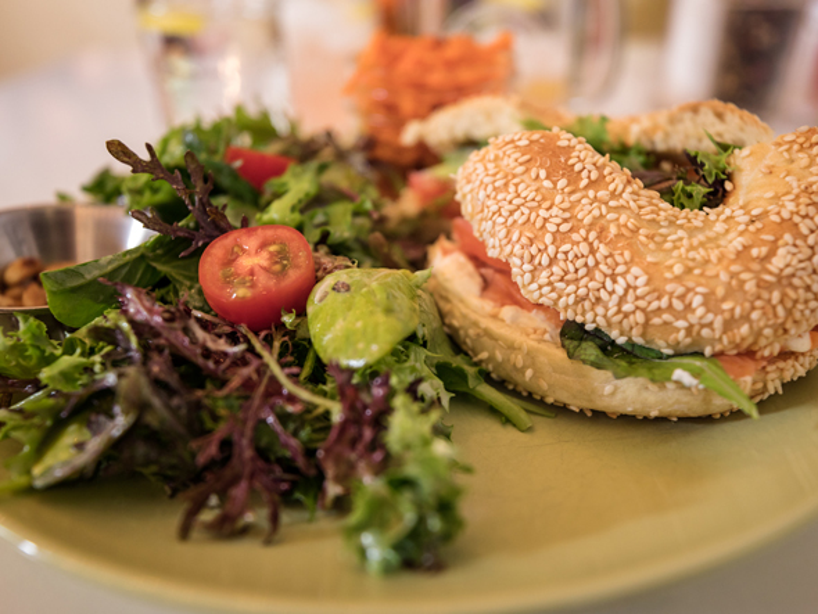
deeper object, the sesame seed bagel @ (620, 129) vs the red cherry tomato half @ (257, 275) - The sesame seed bagel.
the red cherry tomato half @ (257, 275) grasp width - 2.5 cm.
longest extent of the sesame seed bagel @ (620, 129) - 9.7 cm.
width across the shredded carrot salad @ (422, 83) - 6.1 cm.
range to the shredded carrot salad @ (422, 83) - 29.3 cm.
